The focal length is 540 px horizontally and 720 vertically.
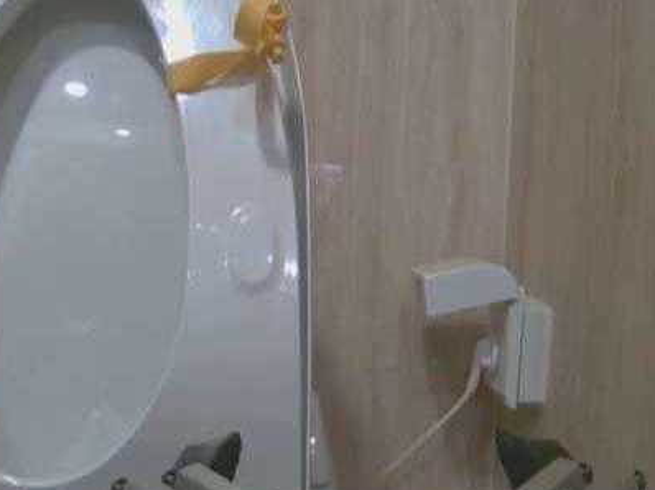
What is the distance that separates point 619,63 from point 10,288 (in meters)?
0.56

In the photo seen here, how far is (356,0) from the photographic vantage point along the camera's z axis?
658 mm

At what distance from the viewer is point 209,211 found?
1.222ft

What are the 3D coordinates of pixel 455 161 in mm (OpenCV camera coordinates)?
(168, -81, 691)

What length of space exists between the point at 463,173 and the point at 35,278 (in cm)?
50.0

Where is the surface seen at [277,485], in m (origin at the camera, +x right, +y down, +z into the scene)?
(-0.034, 0.124, 0.357)

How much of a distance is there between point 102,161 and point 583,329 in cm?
47.2

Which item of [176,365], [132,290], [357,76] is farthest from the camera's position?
[357,76]

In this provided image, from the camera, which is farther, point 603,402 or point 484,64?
point 484,64

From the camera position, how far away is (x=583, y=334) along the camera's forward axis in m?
0.53

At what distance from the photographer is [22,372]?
0.41 metres

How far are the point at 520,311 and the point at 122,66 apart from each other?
0.46 m

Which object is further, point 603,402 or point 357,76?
point 357,76

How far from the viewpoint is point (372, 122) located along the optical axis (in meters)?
0.68

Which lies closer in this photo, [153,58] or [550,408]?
[153,58]

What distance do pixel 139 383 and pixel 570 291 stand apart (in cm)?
44.0

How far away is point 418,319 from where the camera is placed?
72.9 cm

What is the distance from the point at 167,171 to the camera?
0.44 metres

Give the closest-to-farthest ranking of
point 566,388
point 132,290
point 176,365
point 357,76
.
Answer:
1. point 176,365
2. point 132,290
3. point 566,388
4. point 357,76

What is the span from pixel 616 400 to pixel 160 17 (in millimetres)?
464

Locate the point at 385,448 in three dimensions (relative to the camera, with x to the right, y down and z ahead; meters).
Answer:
(0.082, 0.212, 0.720)

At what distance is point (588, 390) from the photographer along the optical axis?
515 mm

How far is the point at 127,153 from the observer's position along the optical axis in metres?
0.44
